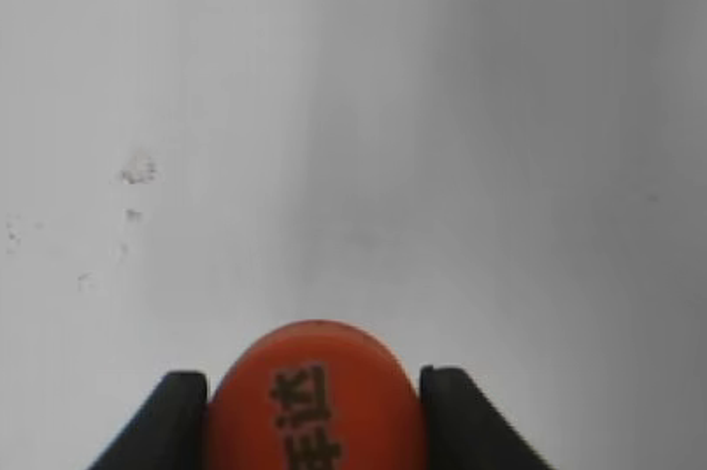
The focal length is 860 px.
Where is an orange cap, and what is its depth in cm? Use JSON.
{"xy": [316, 442], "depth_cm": 10.1}
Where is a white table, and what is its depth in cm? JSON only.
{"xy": [25, 132], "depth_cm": 18.4}
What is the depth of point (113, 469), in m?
0.091
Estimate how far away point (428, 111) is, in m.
0.171
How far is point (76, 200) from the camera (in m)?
0.183
